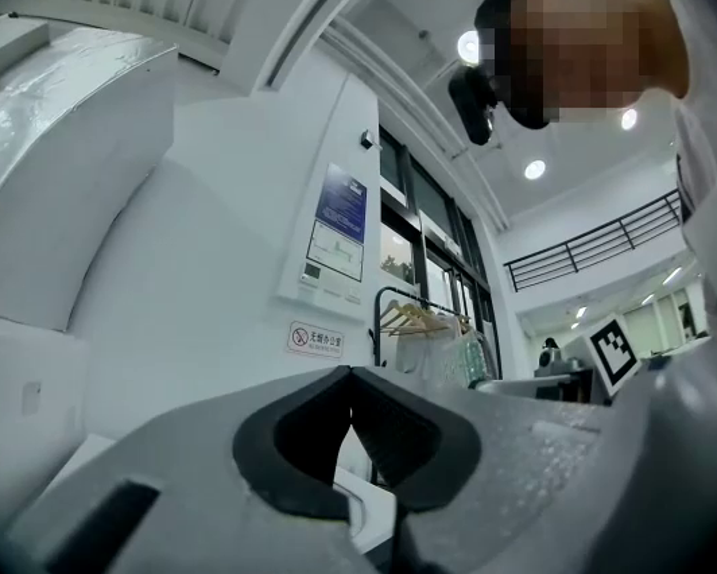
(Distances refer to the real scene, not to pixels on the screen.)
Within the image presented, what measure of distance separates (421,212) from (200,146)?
276.3 centimetres

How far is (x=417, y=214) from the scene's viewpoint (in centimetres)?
241.9

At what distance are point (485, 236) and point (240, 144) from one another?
18.661 feet

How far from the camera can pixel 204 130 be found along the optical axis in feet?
1.953

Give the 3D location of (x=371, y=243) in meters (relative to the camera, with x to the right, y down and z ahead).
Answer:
(0.073, -0.245, 1.118)

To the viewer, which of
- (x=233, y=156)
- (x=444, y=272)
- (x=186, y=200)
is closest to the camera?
(x=186, y=200)

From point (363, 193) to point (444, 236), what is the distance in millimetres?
2249

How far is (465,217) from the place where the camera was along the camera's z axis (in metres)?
4.976

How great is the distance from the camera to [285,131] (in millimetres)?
921

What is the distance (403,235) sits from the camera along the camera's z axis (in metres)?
2.300

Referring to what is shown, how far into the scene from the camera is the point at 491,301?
427.5 cm

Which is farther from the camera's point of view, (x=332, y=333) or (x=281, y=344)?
(x=332, y=333)

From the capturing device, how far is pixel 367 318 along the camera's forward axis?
3.093ft

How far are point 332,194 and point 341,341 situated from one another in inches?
29.13

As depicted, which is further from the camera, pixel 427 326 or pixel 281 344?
pixel 427 326

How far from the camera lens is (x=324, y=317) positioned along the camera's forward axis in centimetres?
83.8

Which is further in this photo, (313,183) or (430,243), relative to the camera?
(430,243)

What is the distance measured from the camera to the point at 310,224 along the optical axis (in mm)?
855

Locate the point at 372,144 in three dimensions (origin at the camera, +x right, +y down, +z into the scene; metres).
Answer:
(0.124, -1.145, 1.418)

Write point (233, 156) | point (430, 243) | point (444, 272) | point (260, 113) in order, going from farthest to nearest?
point (444, 272)
point (430, 243)
point (260, 113)
point (233, 156)

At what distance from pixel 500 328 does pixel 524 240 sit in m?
3.165

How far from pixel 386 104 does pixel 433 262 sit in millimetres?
2600

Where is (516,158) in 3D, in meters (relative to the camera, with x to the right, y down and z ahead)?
(3.962, -3.073, 3.734)
